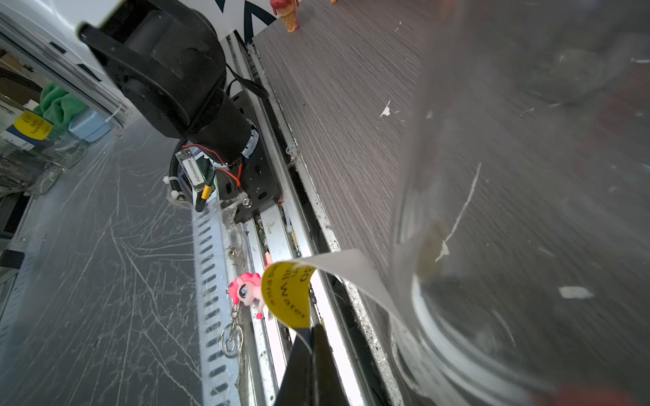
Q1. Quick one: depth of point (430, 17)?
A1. 10.1 inches.

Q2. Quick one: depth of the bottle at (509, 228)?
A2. 6.0 inches.

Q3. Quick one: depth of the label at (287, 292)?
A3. 3.8 inches.

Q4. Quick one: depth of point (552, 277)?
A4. 5.3 inches.

